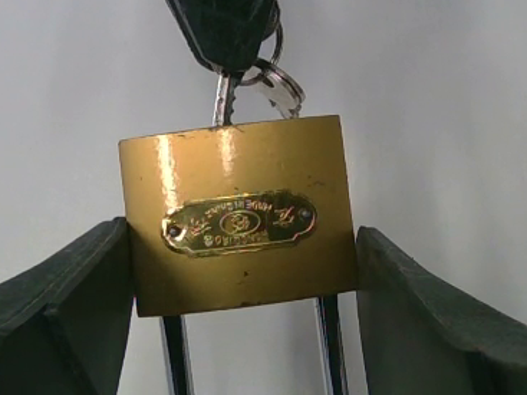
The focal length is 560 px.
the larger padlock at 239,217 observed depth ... 0.136 m
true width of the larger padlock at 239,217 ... 0.054 m
